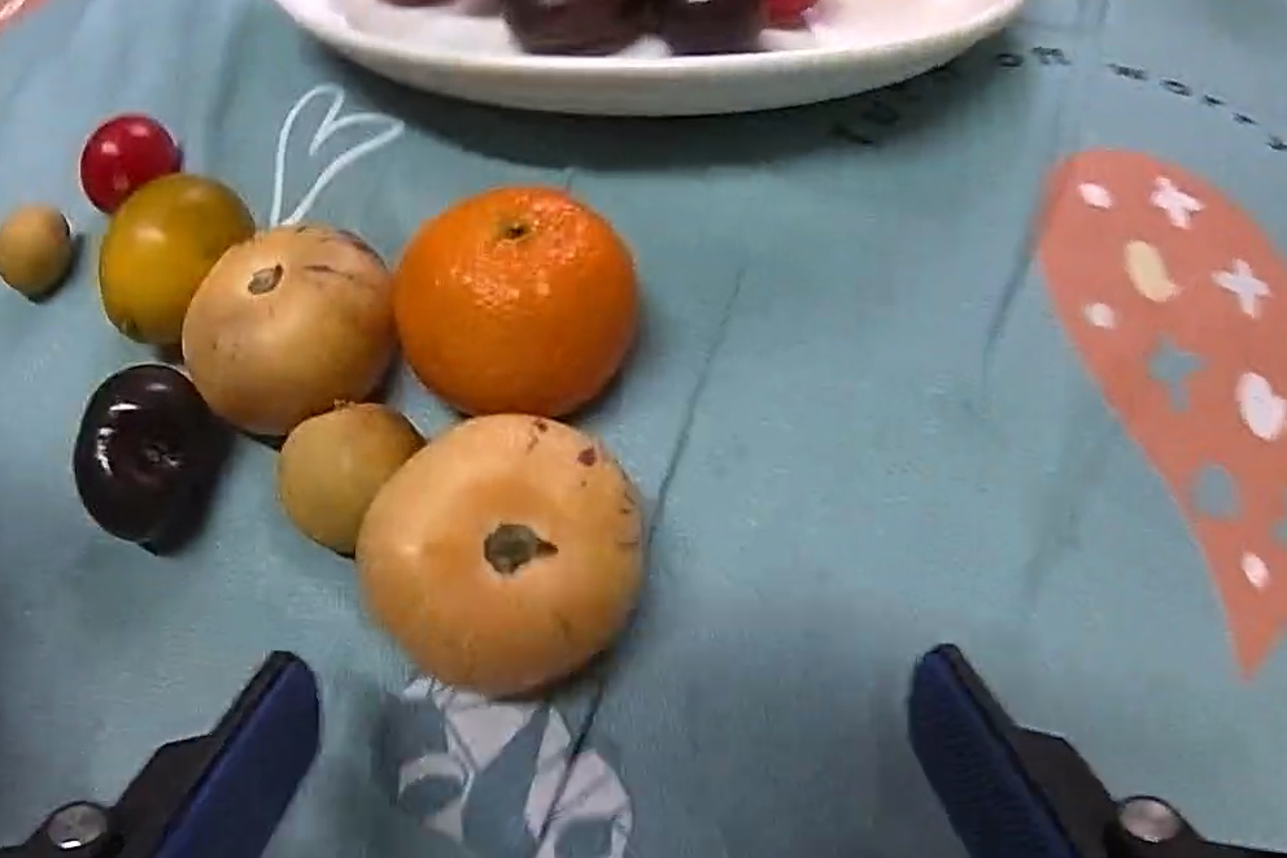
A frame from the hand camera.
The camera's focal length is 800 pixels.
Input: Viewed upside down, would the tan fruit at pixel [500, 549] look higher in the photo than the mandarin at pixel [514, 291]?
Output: Yes.
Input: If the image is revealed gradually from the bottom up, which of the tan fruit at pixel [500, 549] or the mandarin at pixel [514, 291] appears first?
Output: The tan fruit.
